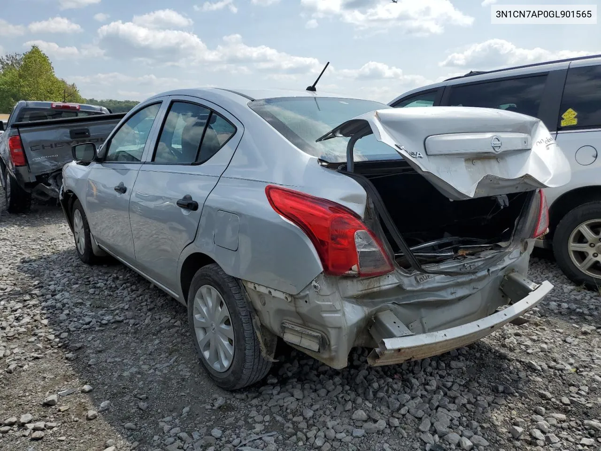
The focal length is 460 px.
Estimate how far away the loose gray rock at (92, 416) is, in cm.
252.1
